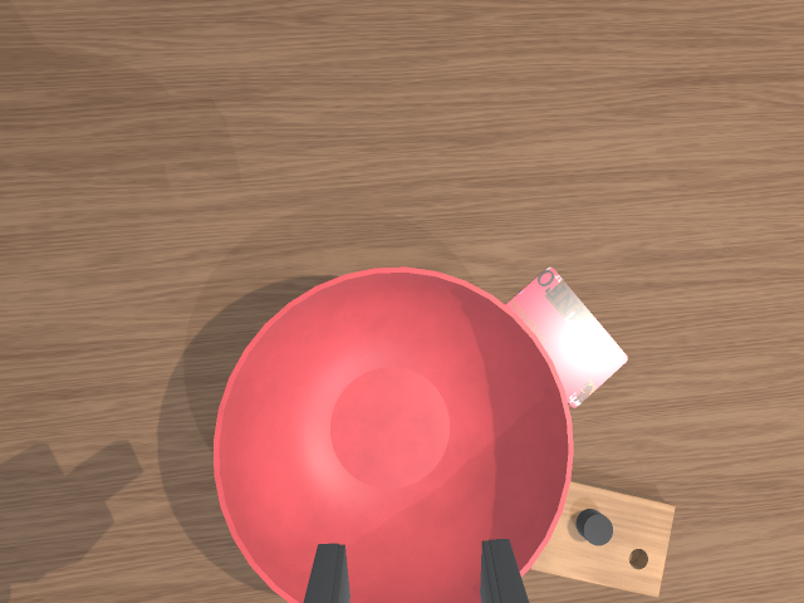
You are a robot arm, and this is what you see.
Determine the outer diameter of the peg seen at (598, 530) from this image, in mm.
19 millimetres.
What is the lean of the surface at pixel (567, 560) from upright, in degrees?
90 degrees.
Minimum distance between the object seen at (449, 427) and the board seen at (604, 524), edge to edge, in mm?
29 millimetres.
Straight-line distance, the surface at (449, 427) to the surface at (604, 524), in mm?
114 millimetres.
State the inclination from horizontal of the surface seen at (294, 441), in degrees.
36 degrees.
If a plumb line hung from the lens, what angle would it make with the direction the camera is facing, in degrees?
7 degrees.
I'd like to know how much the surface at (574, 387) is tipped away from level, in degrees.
0 degrees.
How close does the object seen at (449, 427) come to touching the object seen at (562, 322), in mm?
35 millimetres.
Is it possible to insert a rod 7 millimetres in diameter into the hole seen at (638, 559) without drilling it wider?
Yep.
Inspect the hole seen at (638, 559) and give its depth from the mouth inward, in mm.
12 millimetres.
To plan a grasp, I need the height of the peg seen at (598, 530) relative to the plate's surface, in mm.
12 millimetres.
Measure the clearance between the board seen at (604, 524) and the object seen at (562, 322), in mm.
47 millimetres.
